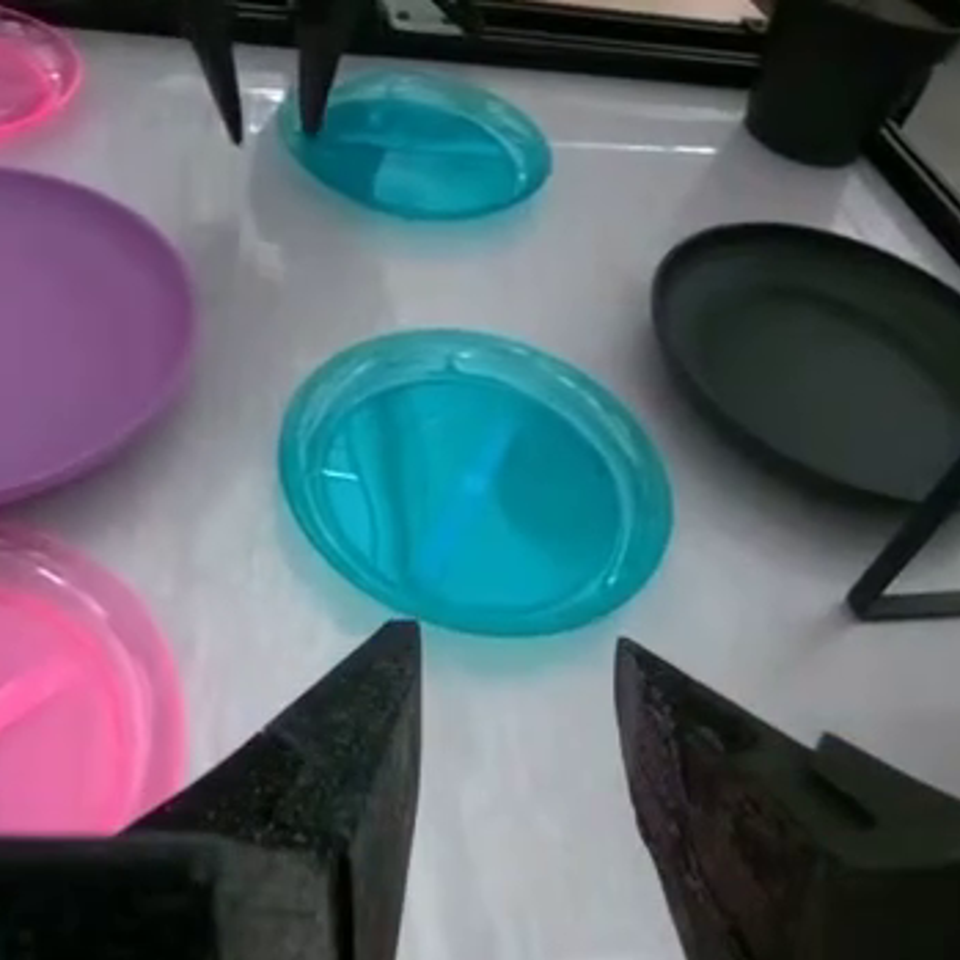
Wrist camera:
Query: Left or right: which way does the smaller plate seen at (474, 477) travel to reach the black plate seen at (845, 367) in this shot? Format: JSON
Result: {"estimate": "right"}
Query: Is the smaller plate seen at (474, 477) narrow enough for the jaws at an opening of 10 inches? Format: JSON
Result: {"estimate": true}
